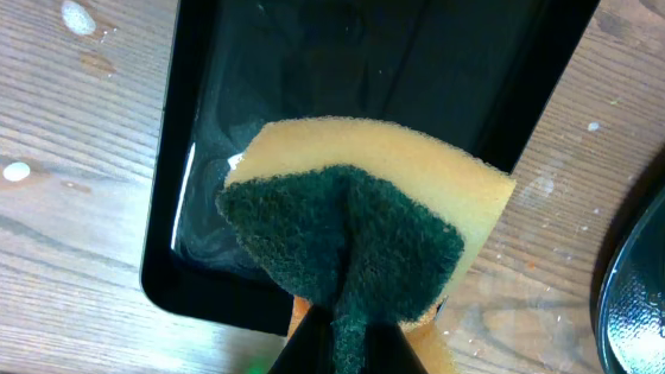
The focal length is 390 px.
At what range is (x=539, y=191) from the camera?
0.868ft

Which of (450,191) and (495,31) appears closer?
(450,191)

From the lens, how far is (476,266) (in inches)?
11.35

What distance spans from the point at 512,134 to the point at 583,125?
2.58 inches

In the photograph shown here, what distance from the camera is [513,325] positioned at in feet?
1.034

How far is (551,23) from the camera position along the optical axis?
0.209m

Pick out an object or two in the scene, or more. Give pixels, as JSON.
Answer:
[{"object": "sponge", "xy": [356, 223]}]

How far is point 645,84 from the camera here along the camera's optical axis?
0.235m

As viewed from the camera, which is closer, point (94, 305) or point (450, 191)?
point (450, 191)

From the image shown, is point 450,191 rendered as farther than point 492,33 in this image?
No

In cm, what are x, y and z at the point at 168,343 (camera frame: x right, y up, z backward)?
(-13.0, -12.5, -31.1)

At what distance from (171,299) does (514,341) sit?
275mm

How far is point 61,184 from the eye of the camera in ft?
0.828

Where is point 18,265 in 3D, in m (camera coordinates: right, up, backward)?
(-0.220, -0.055, -0.277)

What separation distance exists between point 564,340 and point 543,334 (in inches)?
0.90

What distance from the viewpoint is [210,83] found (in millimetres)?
227

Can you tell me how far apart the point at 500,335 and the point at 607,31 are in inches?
9.45

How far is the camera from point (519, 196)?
0.265 m
